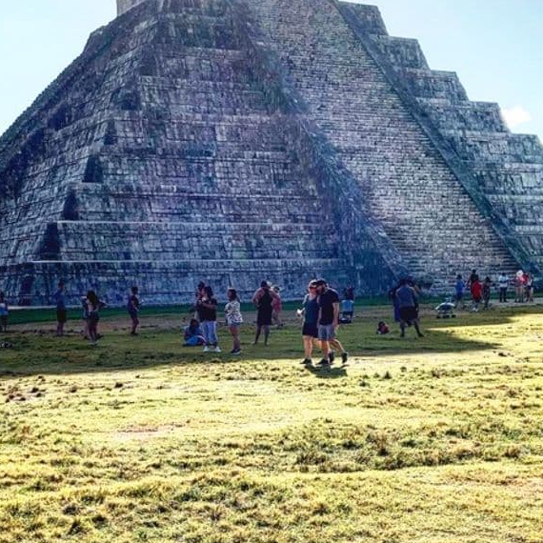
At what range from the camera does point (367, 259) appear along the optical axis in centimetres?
3258

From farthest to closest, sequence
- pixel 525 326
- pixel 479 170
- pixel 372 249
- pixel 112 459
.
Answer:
pixel 479 170
pixel 372 249
pixel 525 326
pixel 112 459

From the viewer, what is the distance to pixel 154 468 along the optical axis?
849cm

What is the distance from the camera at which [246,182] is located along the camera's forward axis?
34546 mm

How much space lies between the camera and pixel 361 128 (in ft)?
126

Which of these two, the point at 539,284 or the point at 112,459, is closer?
the point at 112,459

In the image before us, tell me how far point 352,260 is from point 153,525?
86.5 ft

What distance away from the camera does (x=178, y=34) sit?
3847 cm

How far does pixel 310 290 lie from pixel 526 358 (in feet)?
11.6

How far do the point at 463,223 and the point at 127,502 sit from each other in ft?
97.1

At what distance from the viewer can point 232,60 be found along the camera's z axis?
38.7 m

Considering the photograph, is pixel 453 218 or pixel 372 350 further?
pixel 453 218

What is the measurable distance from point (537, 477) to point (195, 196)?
25727mm

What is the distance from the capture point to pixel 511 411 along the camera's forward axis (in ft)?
35.2

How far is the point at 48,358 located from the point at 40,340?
3586 mm

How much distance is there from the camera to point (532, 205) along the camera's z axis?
38734 millimetres

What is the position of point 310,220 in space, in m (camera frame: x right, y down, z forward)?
(1.30, -1.72, 34.05)

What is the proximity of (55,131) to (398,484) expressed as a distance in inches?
1287

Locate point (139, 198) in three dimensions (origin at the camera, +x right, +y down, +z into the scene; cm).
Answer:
(-421, -232, 3205)

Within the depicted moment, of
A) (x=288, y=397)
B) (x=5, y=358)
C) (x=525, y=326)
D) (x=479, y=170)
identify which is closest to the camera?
(x=288, y=397)

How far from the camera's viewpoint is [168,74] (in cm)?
3676

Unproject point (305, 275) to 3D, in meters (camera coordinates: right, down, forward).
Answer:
(1.08, 0.14, 31.96)

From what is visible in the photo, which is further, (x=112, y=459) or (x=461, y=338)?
(x=461, y=338)
